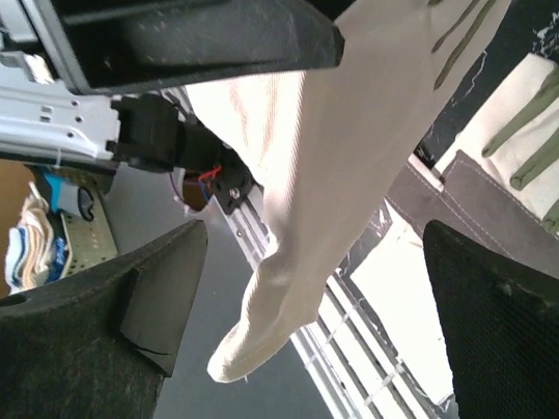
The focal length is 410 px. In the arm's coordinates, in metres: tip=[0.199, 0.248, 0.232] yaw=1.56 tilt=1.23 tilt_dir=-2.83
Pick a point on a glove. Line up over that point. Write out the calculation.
Glove: pixel (548, 138)
Where the gripper would land: (315, 228)
Gap right in the picture: about 0.041 m
Gap up in the picture: about 0.078 m
Picture right, in the arm's axes = (cos(yaw), sin(yaw)) = (cos(1.56), sin(1.56)) = (0.011, 1.000)
Picture up, in the arm's axes = (-sin(yaw), cos(yaw)) = (-1.000, 0.011)
Move = gap right * picture right + gap up * picture up = 0.041 * (0.011, 1.000) + 0.078 * (-1.000, 0.011) = (-0.078, 0.042) m
New position = tip + move = (0.199, 0.248) + (-0.078, 0.042) = (0.121, 0.290) m
Length of the move = sqrt((-0.078)^2 + 0.042^2) = 0.089 m
Lined up already (within 0.02 m)? 0.089 >= 0.02, so no
